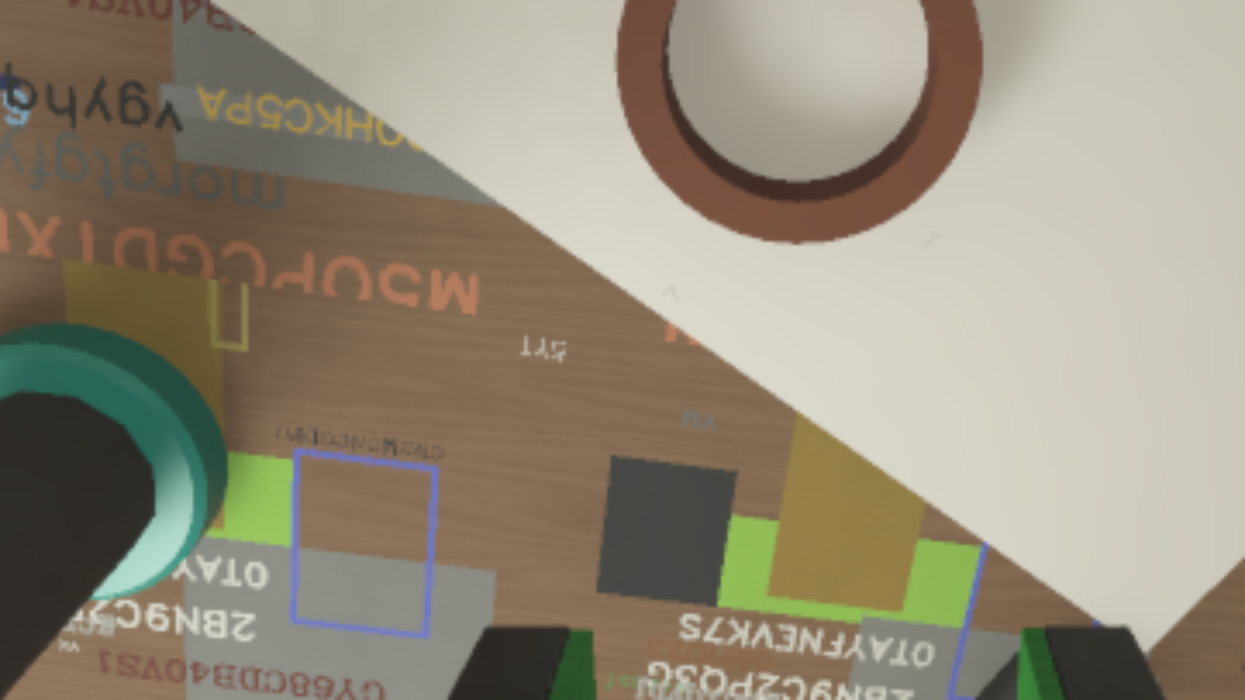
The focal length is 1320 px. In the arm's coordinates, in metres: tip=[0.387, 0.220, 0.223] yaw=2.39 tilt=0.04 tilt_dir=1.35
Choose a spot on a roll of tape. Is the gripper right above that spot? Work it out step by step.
Roll of tape: pixel (801, 198)
Spot straight below the gripper: (787, 93)
Offset right in the image ~ 0.004 m
Offset up in the image ~ -0.026 m
Image right, in the arm's axes = (cos(yaw), sin(yaw)) = (cos(2.39), sin(2.39)) = (-0.731, 0.683)
Image up, in the arm's axes = (-sin(yaw), cos(yaw)) = (-0.683, -0.731)
Move = offset right * image right + offset up * image up = 0.004 * (-0.731, 0.683) + (-0.026) * (-0.683, -0.731) = (0.015, 0.022) m
Goal = tip + move = (0.387, 0.220) + (0.015, 0.022) = (0.402, 0.242) m
Distance to move = sqrt(0.015**2 + 0.022**2) = 0.027 m
Lined up (within 0.02 m)? 0.027 >= 0.02, so no
